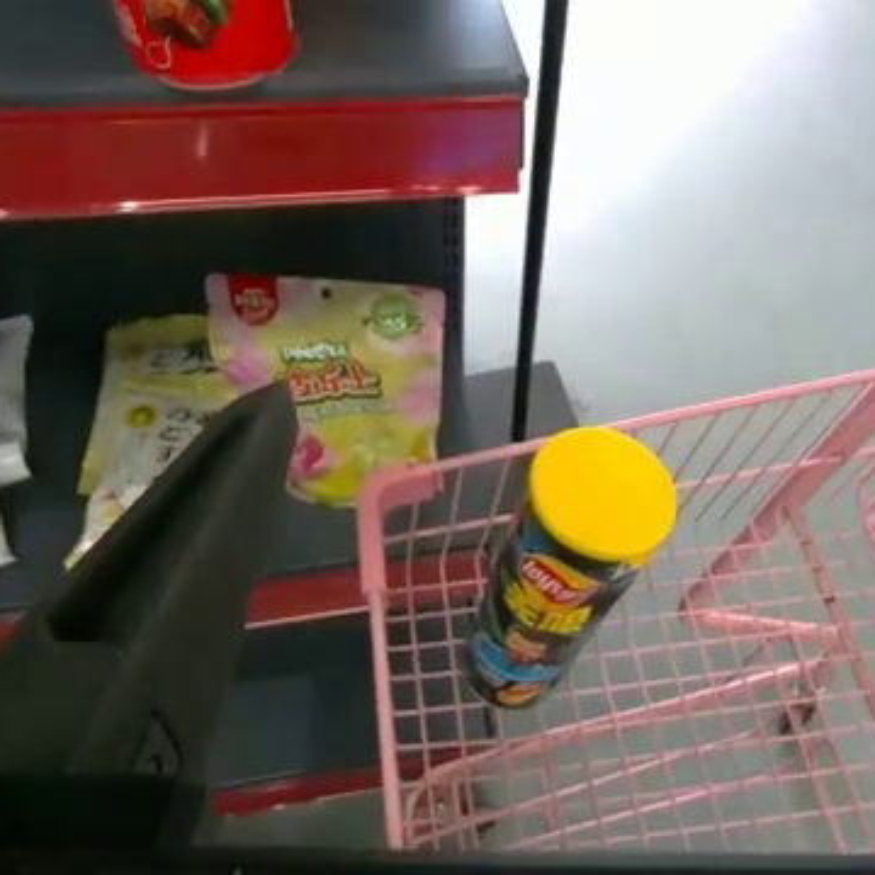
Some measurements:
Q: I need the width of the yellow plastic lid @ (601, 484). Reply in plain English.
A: I'd put it at 6.6 centimeters.
